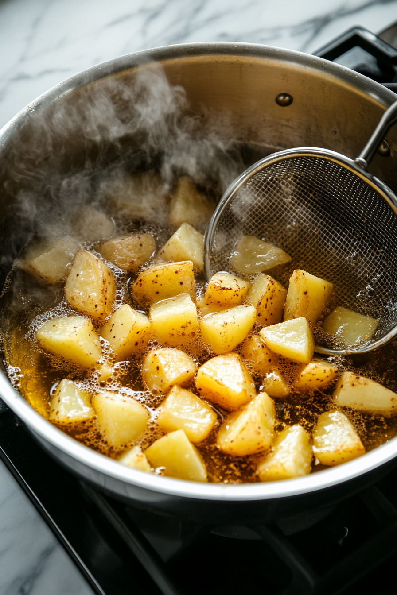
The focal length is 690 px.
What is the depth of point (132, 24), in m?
0.512
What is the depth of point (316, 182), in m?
0.431
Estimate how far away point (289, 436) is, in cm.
34.7
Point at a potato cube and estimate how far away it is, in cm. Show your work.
Position in the image: (90, 285)
Edge pixels: (81, 250), (99, 318)
Size in the image = √((99 − 81)² + (318 − 250)²) = 70 px
Physical size ≈ 4.2 cm
Depth = focal length × physical size ÷ size in the image = 690 × 4.2 ÷ 70 = 41.4 cm
